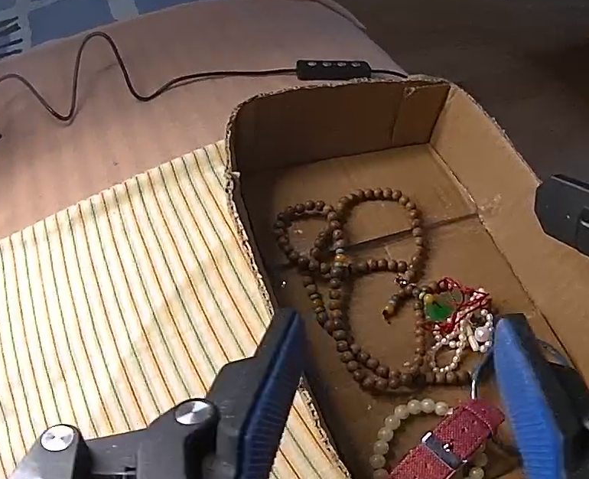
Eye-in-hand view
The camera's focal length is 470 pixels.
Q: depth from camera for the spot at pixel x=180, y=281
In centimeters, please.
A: around 28.0 centimeters
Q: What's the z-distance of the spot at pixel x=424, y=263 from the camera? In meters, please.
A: around 0.293 meters
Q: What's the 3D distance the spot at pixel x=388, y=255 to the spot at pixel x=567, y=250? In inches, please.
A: around 4.4 inches
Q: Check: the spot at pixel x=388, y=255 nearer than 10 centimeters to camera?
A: no
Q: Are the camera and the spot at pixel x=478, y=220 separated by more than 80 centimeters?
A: no
